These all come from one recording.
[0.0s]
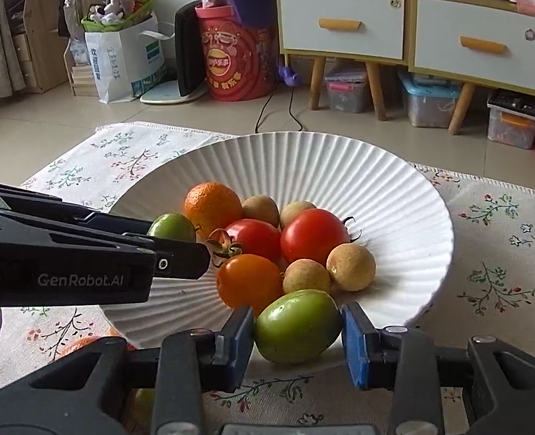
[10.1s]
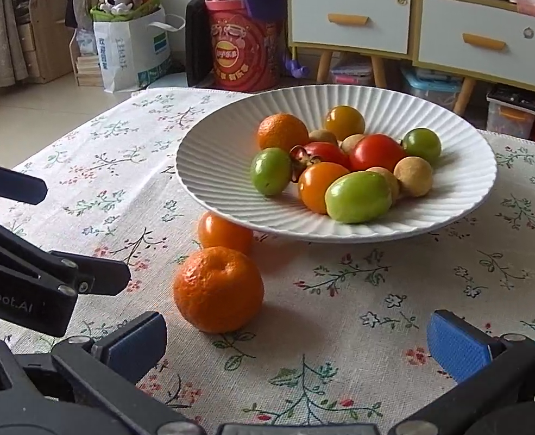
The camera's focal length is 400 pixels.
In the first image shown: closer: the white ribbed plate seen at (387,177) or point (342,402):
point (342,402)
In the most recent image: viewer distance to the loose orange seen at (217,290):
6.9 in
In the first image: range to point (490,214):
10.7 in
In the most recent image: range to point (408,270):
8.4 in
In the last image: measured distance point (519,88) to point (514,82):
3.1 in
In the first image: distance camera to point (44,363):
8.2 in
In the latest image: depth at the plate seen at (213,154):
10.8 in
